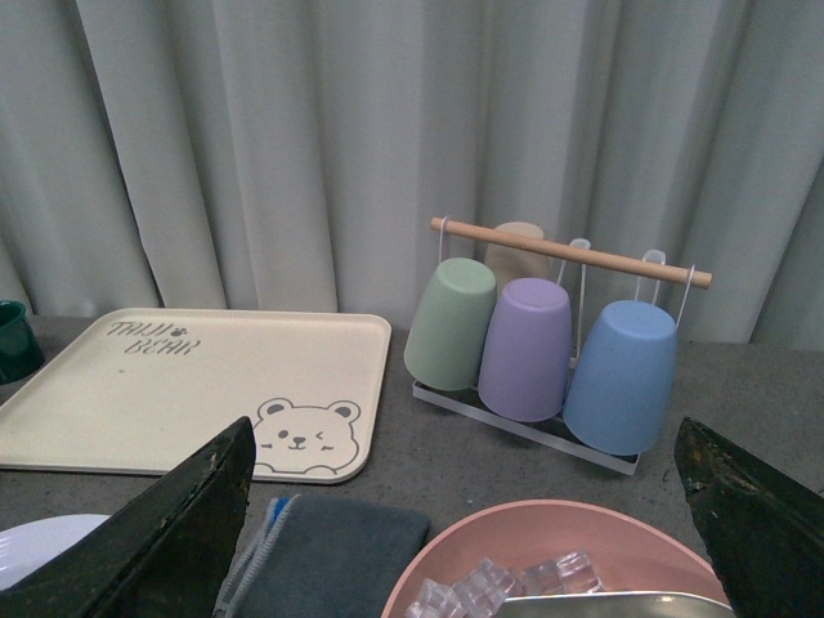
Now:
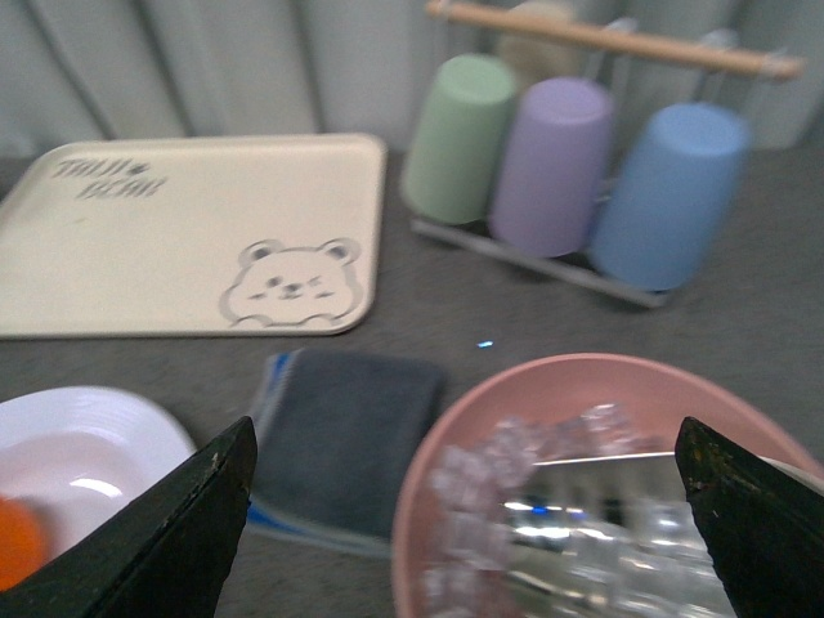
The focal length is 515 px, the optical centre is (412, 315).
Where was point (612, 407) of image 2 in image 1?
[580, 554]
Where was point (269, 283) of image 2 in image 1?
[280, 435]
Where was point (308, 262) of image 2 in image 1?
[316, 418]
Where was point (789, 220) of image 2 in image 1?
[748, 405]
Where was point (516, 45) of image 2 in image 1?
[500, 254]
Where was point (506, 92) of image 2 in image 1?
[489, 285]
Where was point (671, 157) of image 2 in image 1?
[617, 340]
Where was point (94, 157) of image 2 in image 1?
[142, 321]
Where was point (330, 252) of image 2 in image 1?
[336, 411]
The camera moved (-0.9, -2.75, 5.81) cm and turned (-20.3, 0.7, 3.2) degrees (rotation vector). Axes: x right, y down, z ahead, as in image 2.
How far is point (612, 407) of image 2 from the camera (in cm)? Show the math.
Match in image 1: (580, 554)
Lens distortion: small
Corrected for the turn = (580, 554) rotated by (20.3, -0.7, -3.2) degrees = (566, 348)
Parallax in y = 348 - 407 = -59 px
Pixels from centre = 348 - 315 = 33 px
Depth = (focal length × move down - pixels from centre × move ahead) / parallax = (515 × (-2.75) - 33 × 5.81) / (-59) = (-1416.25 - 191.73) / (-59) = -1607.98 / (-59) = 27.3 cm
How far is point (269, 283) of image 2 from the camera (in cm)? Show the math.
Match in image 1: (280, 435)
Lens distortion: small
Corrected for the turn = (280, 435) rotated by (20.3, -0.7, -3.2) degrees = (278, 258)
Parallax in y = 258 - 283 = -25 px
Pixels from centre = 258 - 315 = -57 px
Depth = (focal length × move down - pixels from centre × move ahead) / parallax = (515 × (-2.75) - (-57) × 5.81) / (-25) = (-1416.25 - (-331.17)) / (-25) = -1085.08 / (-25) = 43.4 cm
